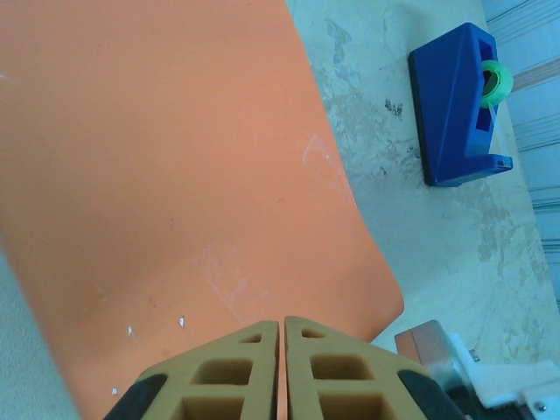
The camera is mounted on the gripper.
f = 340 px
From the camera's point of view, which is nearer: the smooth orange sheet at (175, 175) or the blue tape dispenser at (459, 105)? The smooth orange sheet
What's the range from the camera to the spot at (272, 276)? Approximately 23 cm
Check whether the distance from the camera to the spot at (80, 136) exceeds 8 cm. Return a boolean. True
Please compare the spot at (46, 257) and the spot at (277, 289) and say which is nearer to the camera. The spot at (46, 257)
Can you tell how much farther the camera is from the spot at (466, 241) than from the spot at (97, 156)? Approximately 23 cm
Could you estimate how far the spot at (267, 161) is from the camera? Approximately 24 cm
